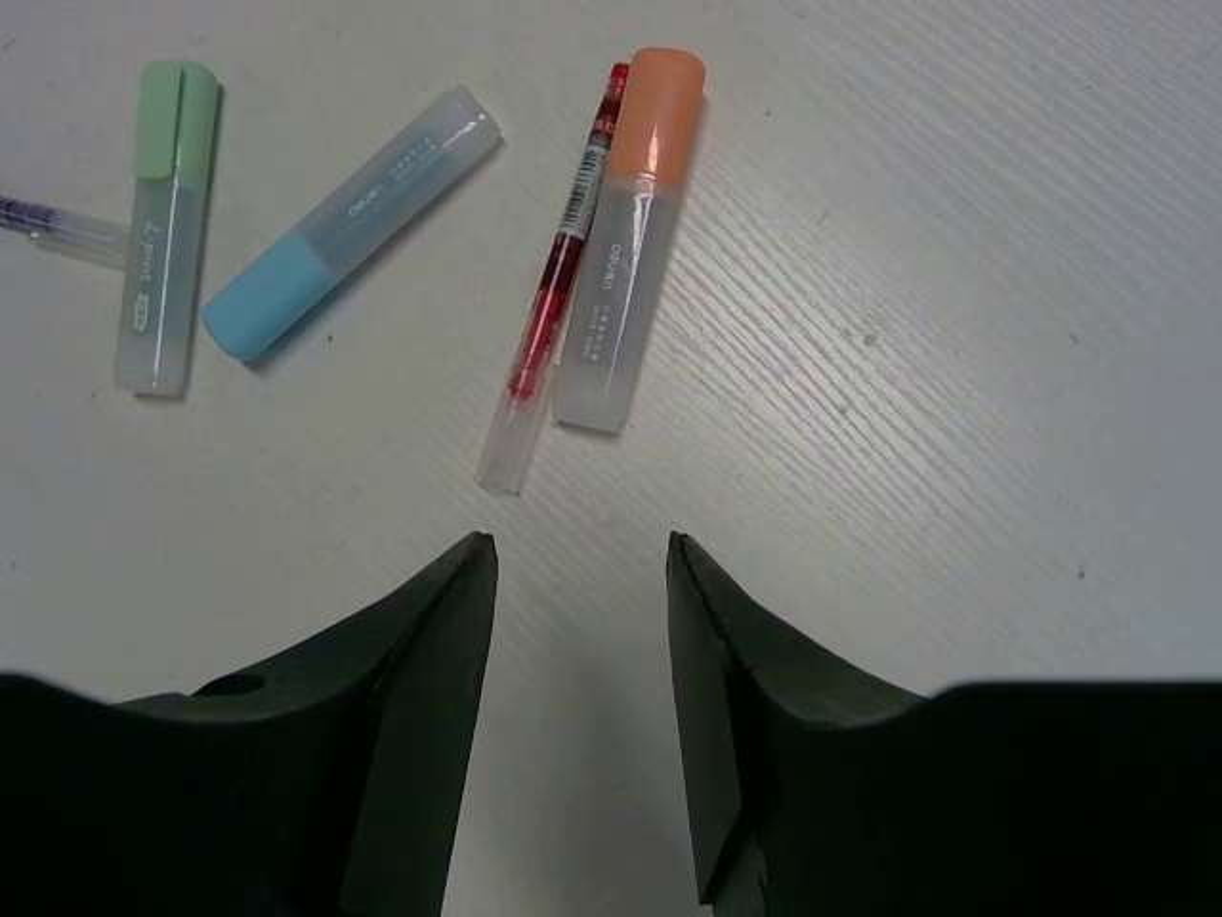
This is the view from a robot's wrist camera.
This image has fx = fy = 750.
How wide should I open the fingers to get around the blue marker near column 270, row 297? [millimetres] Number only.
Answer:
23
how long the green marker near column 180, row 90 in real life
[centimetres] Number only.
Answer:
11.5
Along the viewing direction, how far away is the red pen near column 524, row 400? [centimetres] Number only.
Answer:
24.0
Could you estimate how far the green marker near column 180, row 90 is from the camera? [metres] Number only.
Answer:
0.257
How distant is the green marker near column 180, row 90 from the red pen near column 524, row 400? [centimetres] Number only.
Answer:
16.5
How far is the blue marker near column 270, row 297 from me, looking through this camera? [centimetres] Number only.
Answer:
24.4
